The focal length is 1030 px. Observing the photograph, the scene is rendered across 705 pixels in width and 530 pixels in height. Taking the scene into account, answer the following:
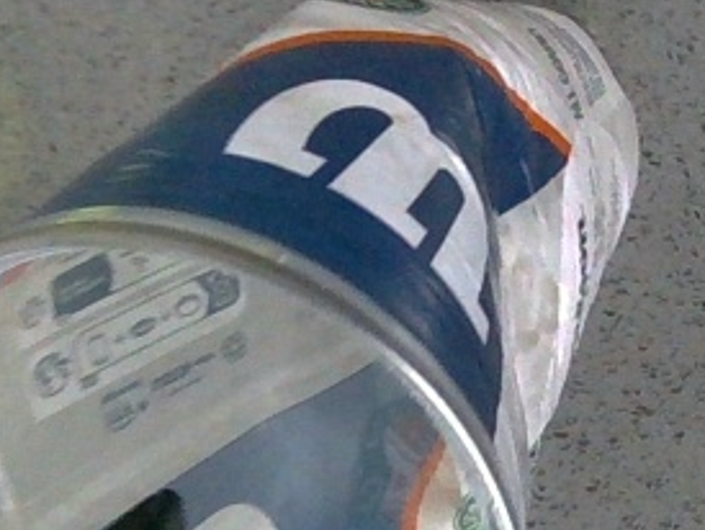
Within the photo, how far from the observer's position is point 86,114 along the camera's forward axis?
329 millimetres

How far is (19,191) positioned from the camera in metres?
0.346

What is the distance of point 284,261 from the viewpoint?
0.315 feet

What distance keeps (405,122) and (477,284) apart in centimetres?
2.5

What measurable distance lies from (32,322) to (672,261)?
21.3cm

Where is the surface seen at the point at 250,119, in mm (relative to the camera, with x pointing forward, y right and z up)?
(118, -11, 16)

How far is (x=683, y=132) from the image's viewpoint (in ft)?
0.919

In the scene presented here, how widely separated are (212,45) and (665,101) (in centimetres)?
13.3

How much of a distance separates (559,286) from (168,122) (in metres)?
0.070

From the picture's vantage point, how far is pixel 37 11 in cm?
32.4

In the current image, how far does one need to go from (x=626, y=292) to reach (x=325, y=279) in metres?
0.217

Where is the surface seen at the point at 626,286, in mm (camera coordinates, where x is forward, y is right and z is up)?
(296, 81, -6)

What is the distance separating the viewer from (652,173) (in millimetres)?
285

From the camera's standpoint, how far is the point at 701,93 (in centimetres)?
27.6

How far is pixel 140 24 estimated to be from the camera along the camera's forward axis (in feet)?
1.042

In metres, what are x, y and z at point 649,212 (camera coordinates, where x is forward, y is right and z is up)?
(0.288, 0.085, 0.015)

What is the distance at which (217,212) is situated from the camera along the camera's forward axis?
0.100 metres

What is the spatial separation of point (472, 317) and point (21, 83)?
0.848 feet
